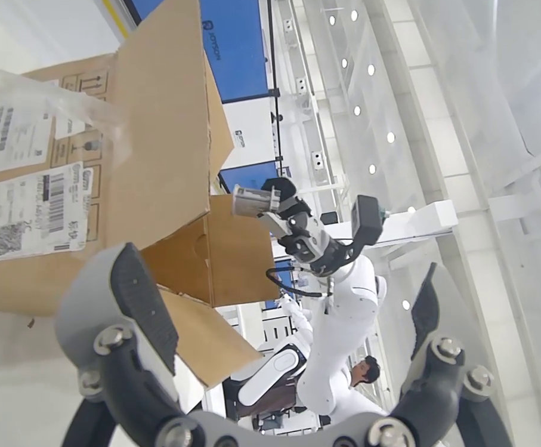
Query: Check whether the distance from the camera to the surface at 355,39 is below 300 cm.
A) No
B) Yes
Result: A)
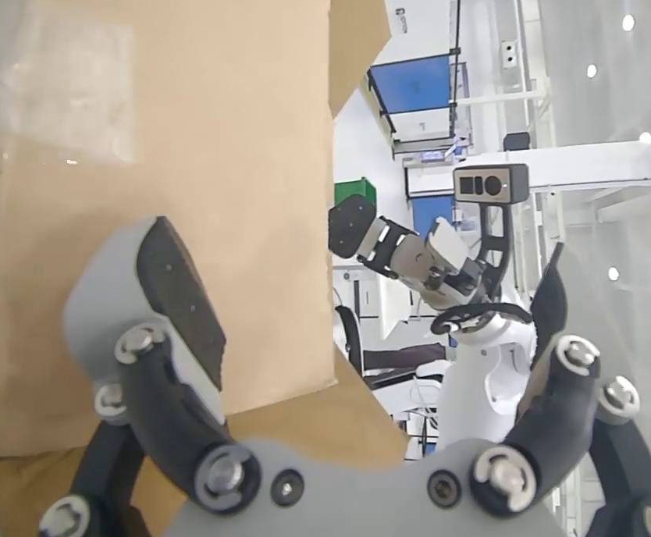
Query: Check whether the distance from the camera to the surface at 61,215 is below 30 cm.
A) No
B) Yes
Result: B)
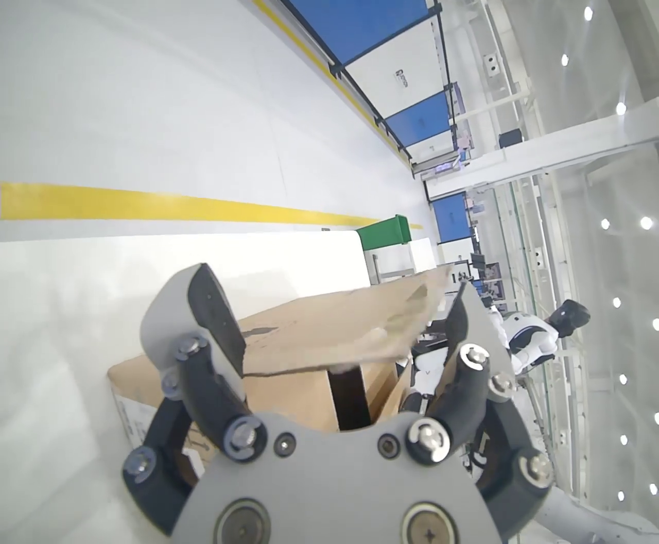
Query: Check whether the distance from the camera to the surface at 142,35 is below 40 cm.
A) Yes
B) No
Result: B)
